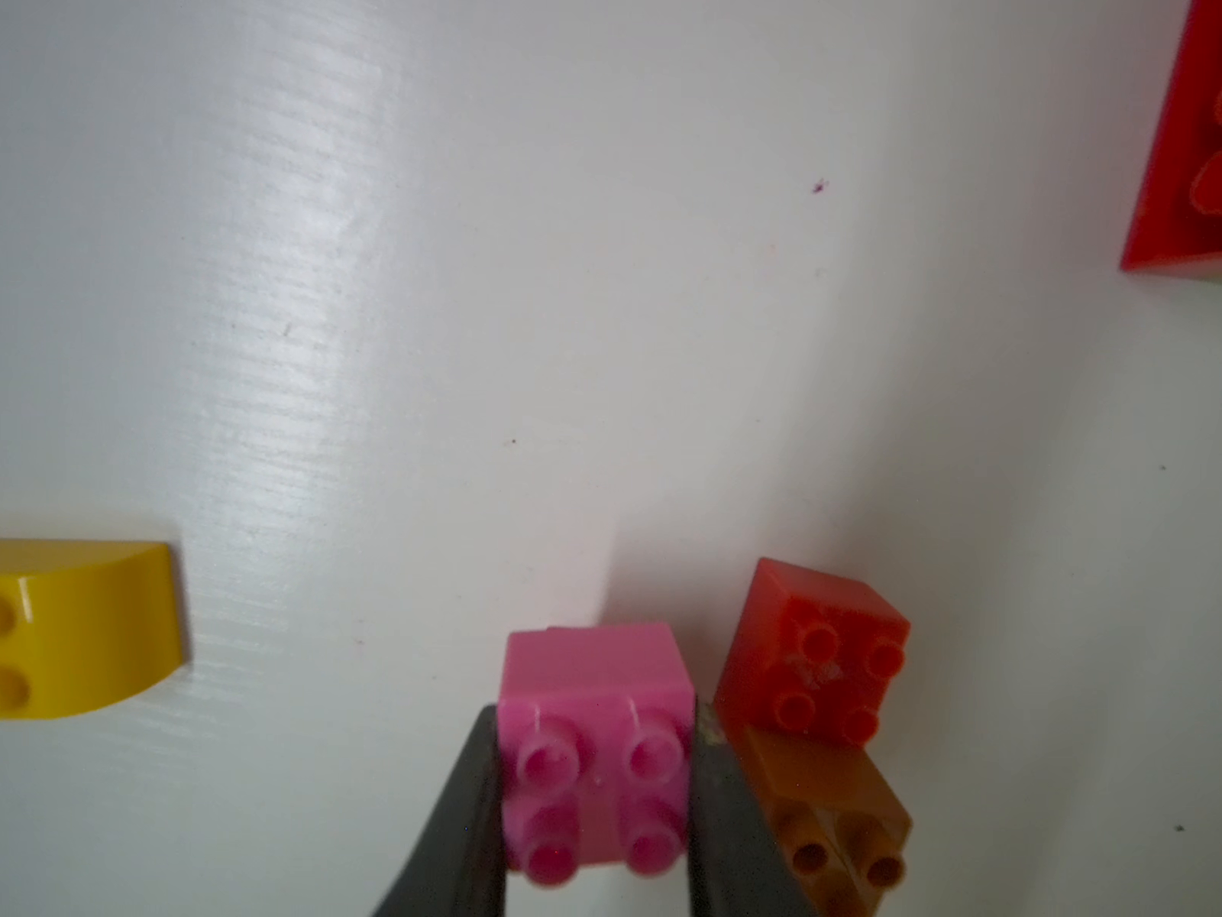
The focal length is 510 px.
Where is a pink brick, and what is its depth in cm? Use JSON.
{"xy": [596, 704], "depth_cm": 8.4}
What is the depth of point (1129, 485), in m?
0.135
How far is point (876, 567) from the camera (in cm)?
13.4
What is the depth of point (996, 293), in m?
0.122
